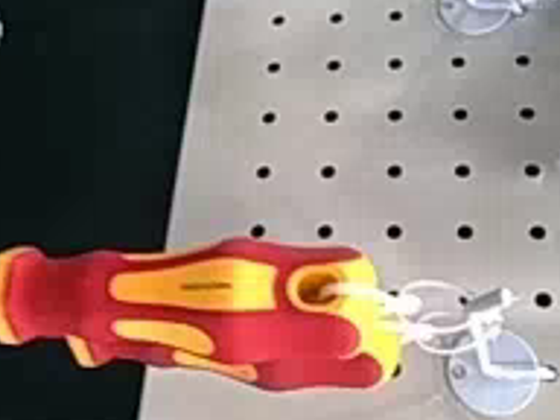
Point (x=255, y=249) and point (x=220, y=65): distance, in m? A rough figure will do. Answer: 0.18
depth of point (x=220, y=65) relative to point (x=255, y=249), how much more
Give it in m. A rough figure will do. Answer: 0.16
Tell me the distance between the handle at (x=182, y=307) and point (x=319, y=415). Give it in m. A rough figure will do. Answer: 0.11
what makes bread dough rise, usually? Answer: Yeast
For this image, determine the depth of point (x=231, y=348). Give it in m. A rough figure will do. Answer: 0.15
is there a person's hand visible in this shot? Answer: No, there's no hand visible in the shot.
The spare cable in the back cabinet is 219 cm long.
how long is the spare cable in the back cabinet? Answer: The spare cable is 219 cm long.
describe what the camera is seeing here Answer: A red and yellow tool handle is in front of a light pegboard with metal hooks, with a dark area on the left.
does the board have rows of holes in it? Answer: Yes, rows of holes.
